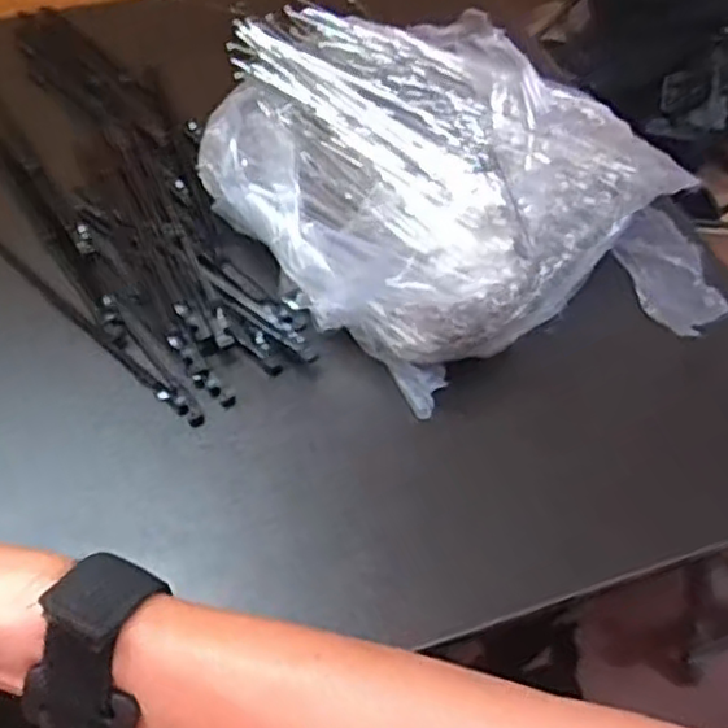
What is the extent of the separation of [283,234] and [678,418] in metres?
0.248

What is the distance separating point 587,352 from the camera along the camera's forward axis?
0.521m

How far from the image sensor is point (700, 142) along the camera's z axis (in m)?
0.629

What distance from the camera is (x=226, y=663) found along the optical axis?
0.762 ft

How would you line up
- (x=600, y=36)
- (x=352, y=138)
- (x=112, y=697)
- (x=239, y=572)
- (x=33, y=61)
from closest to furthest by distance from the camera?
(x=112, y=697), (x=239, y=572), (x=352, y=138), (x=33, y=61), (x=600, y=36)

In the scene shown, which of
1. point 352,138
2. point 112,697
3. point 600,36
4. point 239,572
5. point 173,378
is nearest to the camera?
point 112,697

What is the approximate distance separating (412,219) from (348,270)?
4.3 cm

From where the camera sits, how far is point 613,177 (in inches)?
19.00

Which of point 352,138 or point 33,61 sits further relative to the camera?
point 33,61

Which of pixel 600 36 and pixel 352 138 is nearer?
pixel 352 138

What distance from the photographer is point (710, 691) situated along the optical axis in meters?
1.123

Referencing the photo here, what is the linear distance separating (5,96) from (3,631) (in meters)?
0.434

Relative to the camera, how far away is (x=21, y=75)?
56.0 centimetres

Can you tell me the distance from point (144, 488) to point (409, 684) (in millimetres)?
200

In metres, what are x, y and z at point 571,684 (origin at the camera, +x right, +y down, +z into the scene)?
(0.190, 0.301, 0.812)

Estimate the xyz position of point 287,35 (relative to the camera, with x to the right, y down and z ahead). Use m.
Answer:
(-0.048, -0.195, 0.517)

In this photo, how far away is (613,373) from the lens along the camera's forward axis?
516 millimetres

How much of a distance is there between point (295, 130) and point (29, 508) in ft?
0.807

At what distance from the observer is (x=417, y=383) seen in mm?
442

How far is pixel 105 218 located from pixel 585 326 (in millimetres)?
285

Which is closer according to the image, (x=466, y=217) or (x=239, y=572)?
(x=239, y=572)

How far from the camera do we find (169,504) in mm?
386

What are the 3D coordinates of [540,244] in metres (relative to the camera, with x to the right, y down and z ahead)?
(0.088, -0.061, 0.459)
